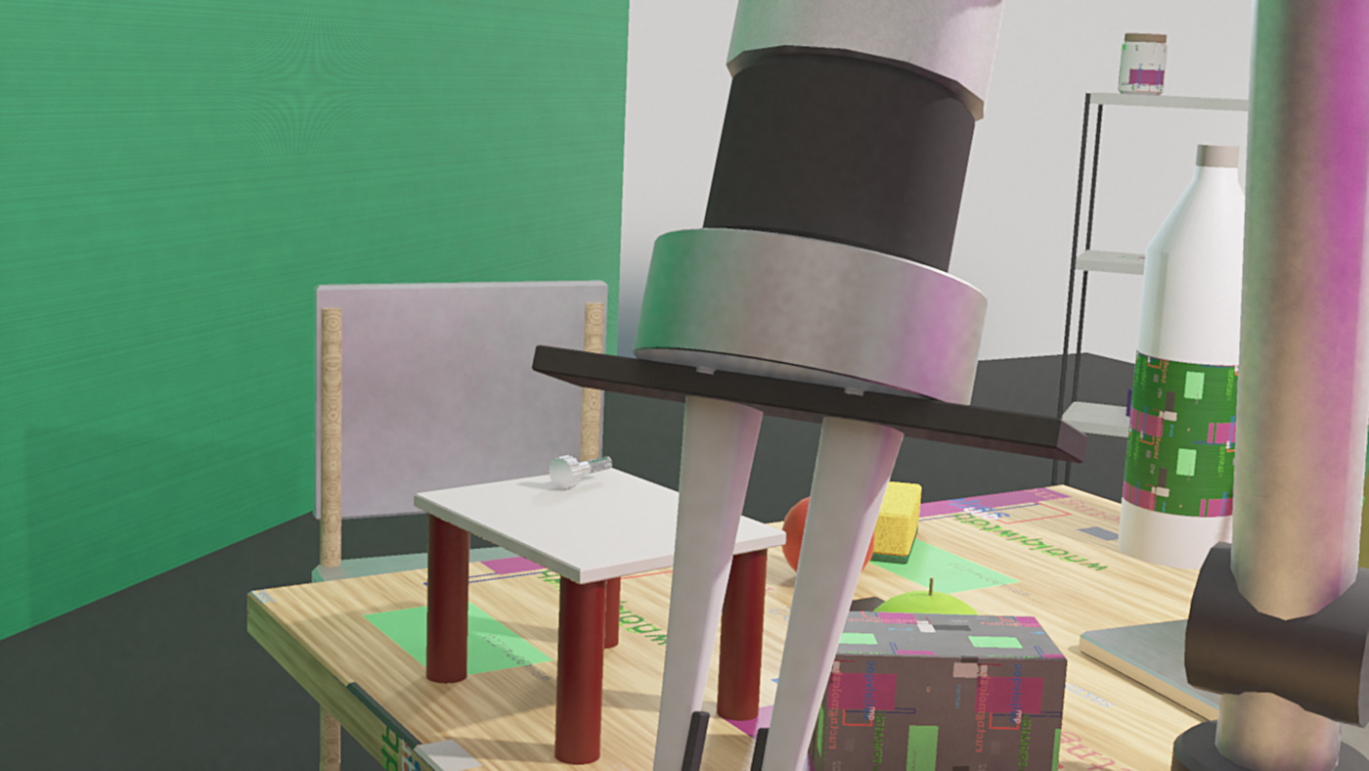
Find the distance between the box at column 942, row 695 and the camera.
approximately 82.4 centimetres

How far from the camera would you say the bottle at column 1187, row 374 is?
approximately 122.4 centimetres

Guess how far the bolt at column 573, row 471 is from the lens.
approximately 97.0 centimetres

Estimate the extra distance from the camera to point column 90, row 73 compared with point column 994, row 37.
approximately 298.9 centimetres

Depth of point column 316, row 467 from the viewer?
approximately 230.0 centimetres

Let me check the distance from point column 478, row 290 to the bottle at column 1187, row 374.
approximately 130.5 centimetres

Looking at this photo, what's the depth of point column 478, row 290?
approximately 234.5 centimetres

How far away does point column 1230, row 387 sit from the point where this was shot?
approximately 122.5 centimetres

